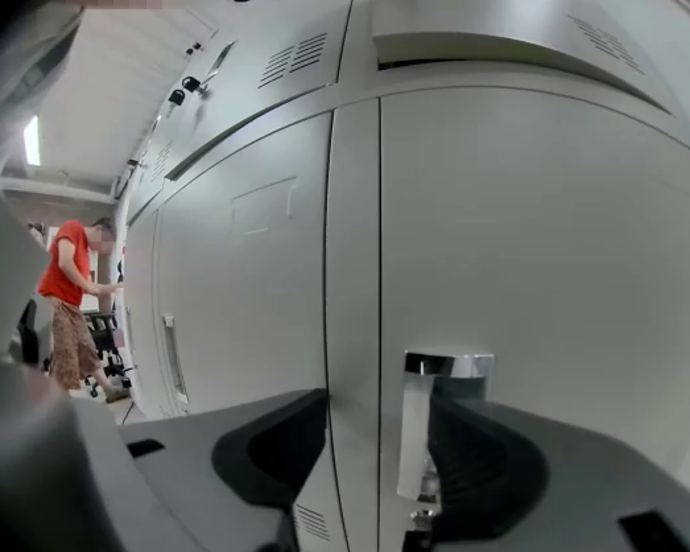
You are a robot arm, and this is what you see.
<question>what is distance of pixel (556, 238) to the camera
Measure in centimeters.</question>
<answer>Approximately 6.0 cm.</answer>
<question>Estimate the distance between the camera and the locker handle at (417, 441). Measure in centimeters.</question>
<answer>Approximately 7.9 cm.</answer>
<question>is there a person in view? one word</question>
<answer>Yes</answer>
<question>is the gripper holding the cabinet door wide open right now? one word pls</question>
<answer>No</answer>
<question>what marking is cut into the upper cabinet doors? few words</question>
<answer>rows of short vent slots</answer>
